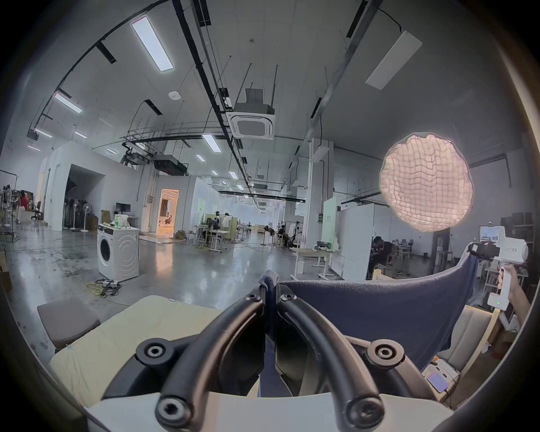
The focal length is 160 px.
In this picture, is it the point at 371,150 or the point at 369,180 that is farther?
the point at 369,180

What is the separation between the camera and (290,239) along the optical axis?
7894mm

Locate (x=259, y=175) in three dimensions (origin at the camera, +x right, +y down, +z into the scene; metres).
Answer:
(-0.617, -2.274, 8.669)

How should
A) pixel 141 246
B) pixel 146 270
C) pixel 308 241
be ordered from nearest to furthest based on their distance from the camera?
pixel 146 270
pixel 141 246
pixel 308 241

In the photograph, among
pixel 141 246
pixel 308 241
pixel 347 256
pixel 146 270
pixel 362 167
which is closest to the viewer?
pixel 146 270

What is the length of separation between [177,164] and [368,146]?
8.77 metres

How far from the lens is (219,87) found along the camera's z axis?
387.2cm

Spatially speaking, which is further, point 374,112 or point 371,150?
point 371,150

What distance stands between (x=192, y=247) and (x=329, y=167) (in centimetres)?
658.2

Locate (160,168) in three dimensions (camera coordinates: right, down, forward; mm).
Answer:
(-5058, -2204, 6062)

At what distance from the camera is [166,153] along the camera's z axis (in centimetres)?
656.4

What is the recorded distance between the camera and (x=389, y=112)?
11.842 feet

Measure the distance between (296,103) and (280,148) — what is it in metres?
3.22

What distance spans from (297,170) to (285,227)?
2966mm

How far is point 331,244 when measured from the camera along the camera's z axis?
3.90m

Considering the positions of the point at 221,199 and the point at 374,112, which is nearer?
the point at 374,112

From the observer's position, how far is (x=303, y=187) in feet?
27.17

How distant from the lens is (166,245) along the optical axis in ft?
16.65

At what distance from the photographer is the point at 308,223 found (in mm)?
6394

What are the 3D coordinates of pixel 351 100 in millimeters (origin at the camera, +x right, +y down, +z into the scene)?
(2536, -3628, 3736)

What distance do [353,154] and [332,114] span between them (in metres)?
3.17

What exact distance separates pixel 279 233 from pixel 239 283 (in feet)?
16.77

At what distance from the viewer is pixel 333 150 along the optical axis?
23.021 ft
